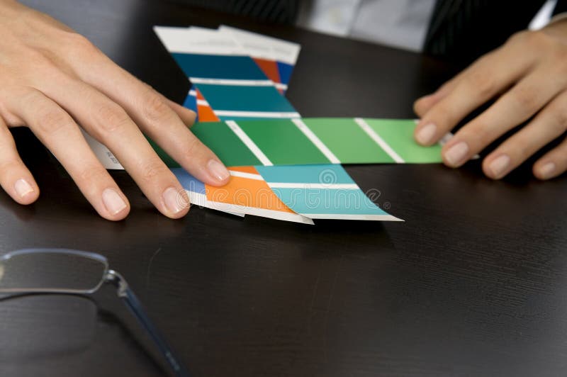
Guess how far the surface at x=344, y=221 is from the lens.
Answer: Depth: 40.3 centimetres.
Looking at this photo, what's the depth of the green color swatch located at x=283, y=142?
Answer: Around 44.7 centimetres.
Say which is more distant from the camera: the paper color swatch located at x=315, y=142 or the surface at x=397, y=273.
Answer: That would be the paper color swatch located at x=315, y=142.
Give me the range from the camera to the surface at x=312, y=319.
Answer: About 35.2 centimetres from the camera.
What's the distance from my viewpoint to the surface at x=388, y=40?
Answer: Around 58.4 centimetres.
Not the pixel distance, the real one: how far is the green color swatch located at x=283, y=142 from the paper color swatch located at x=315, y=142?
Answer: Estimated: 1.8 centimetres.
